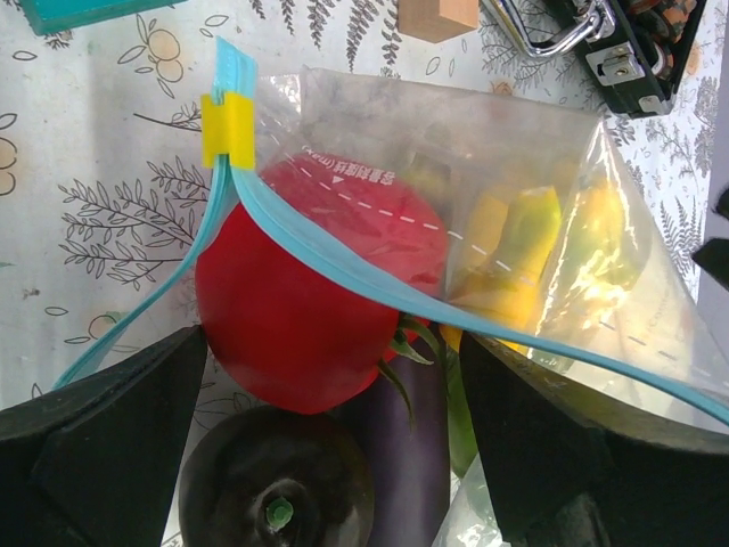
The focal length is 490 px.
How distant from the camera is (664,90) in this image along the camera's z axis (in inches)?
12.31

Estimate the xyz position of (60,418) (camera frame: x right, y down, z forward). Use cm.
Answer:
(-4.9, 2.4, 7.6)

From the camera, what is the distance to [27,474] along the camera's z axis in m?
0.06

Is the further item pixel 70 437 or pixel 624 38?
pixel 624 38

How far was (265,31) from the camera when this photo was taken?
0.18 m

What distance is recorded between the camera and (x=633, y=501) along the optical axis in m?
0.07

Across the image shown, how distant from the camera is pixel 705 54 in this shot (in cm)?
45.2

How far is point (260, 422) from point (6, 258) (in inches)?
3.44

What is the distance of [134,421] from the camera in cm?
9.8

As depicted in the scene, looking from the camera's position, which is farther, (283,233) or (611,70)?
(611,70)

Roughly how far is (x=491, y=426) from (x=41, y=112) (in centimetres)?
15.2

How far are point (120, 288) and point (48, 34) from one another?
0.08 meters

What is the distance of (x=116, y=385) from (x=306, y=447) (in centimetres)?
6.6

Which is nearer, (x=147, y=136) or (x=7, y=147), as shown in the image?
(x=7, y=147)

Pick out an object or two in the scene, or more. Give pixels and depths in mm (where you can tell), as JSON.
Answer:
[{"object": "tomato", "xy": [302, 301], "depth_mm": 127}, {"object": "eggplant", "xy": [412, 427]}]

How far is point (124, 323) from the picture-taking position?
156 millimetres

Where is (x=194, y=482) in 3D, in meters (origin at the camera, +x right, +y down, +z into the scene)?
(-0.049, 0.061, 0.138)

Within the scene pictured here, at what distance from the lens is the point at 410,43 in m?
0.23
